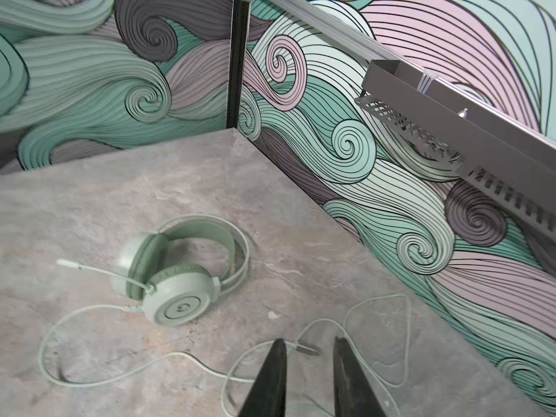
Question: To get the mint headset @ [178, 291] closer to the gripper, should someone slide it right or left in the camera image?
Answer: right

Question: Of two statements, 'the mint headset is left of the centre' and 'the mint headset is right of the centre', which is false, the first or the second?
Answer: the second

Question: Which way should the ear cup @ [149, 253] slide to reach the farther side edge of the photo, right or left?
Answer: right

